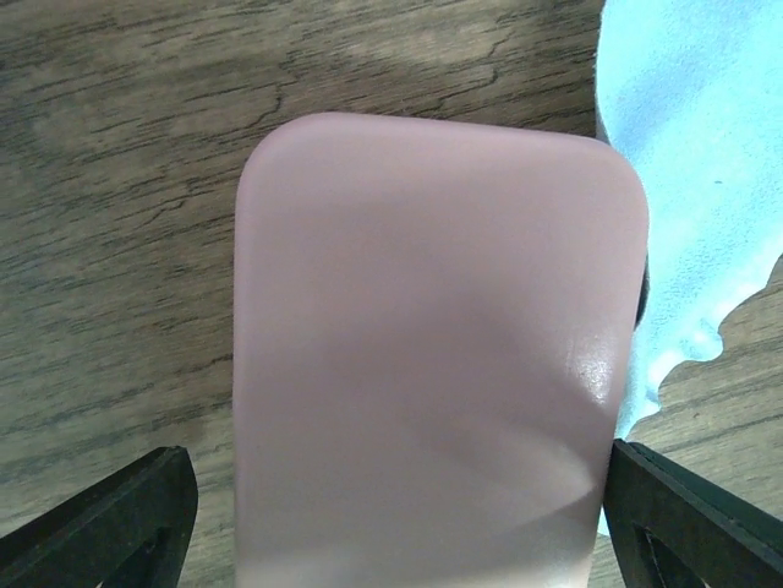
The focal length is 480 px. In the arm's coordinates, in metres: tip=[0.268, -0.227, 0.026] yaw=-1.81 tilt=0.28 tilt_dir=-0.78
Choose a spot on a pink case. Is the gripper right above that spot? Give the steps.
Pink case: at (438, 275)
Going straight down, the gripper lands at: (399, 473)
Offset right in the picture ≈ 0.005 m
Offset up in the picture ≈ 0.041 m
Picture right, in the arm's axes = (cos(yaw), sin(yaw)) = (cos(-1.81), sin(-1.81)) = (-0.237, -0.972)
Picture up, in the arm's axes = (-sin(yaw), cos(yaw)) = (0.972, -0.237)
Move = offset right × picture right + offset up × picture up = 0.005 × (-0.237, -0.972) + 0.041 × (0.972, -0.237) = (0.039, -0.015) m
New position = tip + move = (0.268, -0.227) + (0.039, -0.015) = (0.307, -0.242) m
Distance to move = √(0.039² + (-0.015)²) = 0.042 m
Lined up (within 0.02 m)? 0.042 ≥ 0.02, so no
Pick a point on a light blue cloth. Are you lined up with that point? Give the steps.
Light blue cloth: at (689, 85)
Going straight down, the gripper lands at: (399, 473)
Offset right in the picture ≈ 0.055 m
Offset up in the picture ≈ 0.073 m
Picture right, in the arm's axes = (cos(yaw), sin(yaw)) = (cos(-1.81), sin(-1.81)) = (-0.237, -0.972)
Picture up, in the arm's axes = (-sin(yaw), cos(yaw)) = (0.972, -0.237)
Move = offset right × picture right + offset up × picture up = 0.055 × (-0.237, -0.972) + 0.073 × (0.972, -0.237) = (0.058, -0.071) m
New position = tip + move = (0.268, -0.227) + (0.058, -0.071) = (0.326, -0.298) m
Distance to move = √(0.058² + (-0.071)²) = 0.092 m
Lined up (within 0.02 m)? 0.092 ≥ 0.02, so no
